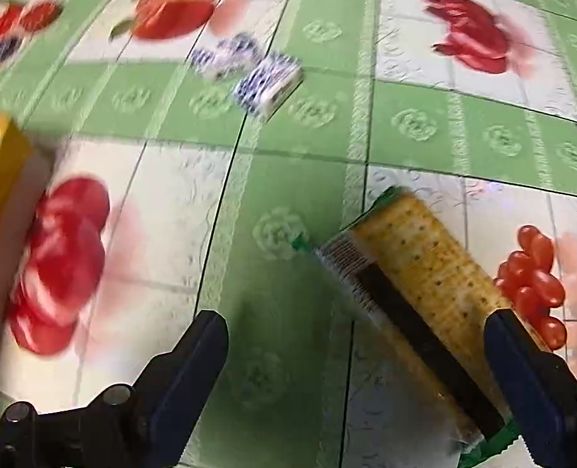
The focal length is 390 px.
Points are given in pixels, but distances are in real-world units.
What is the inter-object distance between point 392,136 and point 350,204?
0.141 feet

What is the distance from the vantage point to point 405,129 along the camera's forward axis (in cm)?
17.8

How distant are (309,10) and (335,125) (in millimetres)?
100

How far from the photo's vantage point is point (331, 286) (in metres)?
0.148

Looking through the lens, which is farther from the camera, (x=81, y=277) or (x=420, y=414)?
(x=81, y=277)

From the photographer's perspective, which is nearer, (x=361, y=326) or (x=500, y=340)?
(x=500, y=340)

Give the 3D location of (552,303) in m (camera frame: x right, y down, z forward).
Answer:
(0.113, 0.033, 0.139)

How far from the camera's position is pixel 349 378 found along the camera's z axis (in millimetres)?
134

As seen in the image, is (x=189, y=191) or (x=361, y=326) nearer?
(x=361, y=326)

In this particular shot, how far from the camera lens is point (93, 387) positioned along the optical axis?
13.4cm

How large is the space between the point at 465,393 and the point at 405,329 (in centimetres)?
3.1

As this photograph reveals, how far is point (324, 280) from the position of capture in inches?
5.89

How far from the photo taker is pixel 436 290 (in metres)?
0.126

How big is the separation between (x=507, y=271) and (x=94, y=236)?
18.1cm

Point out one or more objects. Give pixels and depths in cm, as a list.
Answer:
- cracker packet (417, 274): 12.9 cm

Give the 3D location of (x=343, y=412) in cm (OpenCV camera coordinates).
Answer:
(1.8, 6.5, 12.9)

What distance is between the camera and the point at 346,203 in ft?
0.533

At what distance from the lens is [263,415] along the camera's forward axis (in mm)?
130
